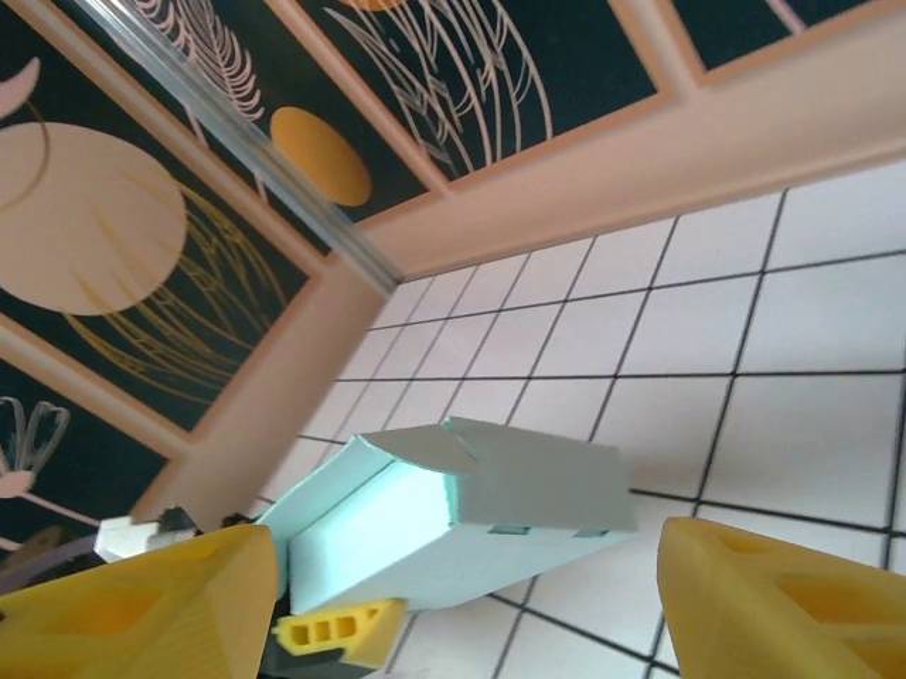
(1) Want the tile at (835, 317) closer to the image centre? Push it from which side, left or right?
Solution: Right.
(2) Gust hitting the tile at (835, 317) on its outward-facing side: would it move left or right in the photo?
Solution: Left.
